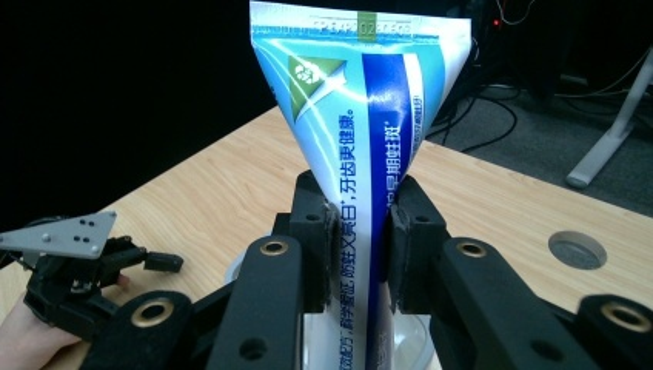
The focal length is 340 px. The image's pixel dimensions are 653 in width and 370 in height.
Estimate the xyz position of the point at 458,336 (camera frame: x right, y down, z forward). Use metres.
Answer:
(0.026, 0.030, 0.065)

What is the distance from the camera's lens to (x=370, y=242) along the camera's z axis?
8.7 cm

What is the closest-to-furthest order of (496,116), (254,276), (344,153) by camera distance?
1. (254,276)
2. (344,153)
3. (496,116)

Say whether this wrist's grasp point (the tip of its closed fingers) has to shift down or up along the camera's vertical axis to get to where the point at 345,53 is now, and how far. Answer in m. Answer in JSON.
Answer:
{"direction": "up", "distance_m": 0.037}

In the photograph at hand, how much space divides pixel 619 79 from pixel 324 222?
6.454 feet

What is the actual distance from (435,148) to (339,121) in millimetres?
445

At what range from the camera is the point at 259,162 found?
540 millimetres

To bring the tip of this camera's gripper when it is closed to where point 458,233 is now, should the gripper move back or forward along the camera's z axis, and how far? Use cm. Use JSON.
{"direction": "forward", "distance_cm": 26.6}

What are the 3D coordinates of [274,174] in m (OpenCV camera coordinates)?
(-0.078, -0.015, 0.511)

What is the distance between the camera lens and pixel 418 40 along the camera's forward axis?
79mm

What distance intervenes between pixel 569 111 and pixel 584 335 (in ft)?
6.136

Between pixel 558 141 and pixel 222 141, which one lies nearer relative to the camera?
pixel 222 141

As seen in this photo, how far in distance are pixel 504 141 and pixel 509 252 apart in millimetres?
1285

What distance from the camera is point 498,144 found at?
4.759 ft

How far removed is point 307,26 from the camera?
7.8cm

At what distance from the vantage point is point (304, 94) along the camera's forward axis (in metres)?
0.079

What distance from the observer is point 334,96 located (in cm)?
7.8

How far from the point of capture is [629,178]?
120.1 cm

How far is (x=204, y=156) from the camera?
0.582 meters

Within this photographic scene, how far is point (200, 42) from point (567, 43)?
124.2cm

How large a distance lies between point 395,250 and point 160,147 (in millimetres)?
967

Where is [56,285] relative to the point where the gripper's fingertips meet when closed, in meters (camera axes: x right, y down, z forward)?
(-0.243, 0.081, 0.176)

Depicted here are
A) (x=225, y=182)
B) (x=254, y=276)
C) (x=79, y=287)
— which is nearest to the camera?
(x=254, y=276)

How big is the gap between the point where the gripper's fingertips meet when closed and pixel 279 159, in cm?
43.6

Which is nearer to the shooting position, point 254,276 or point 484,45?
point 254,276

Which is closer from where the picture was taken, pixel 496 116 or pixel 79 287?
pixel 79 287

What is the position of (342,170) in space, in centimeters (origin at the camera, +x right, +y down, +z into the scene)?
(0.4, -0.4, 8.4)
